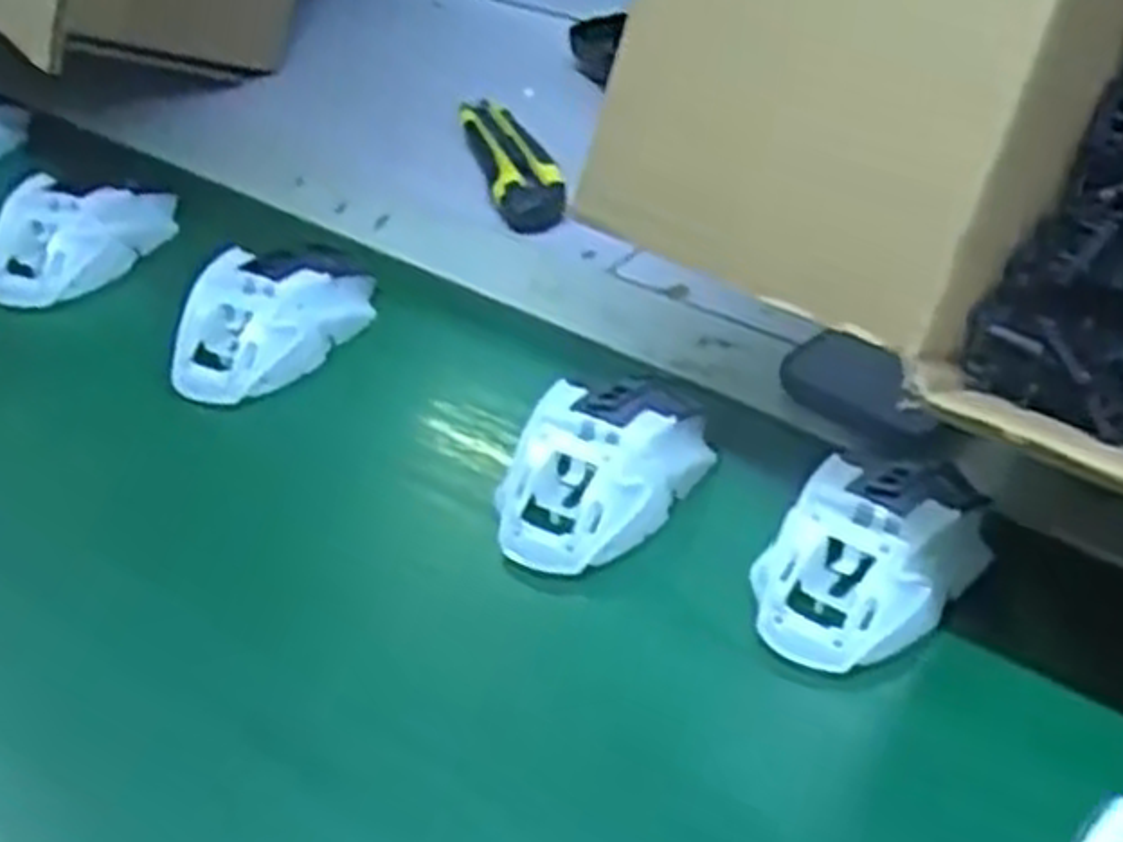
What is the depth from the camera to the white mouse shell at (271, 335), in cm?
59.7
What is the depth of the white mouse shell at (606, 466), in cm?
51.2
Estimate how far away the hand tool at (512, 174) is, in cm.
73.3
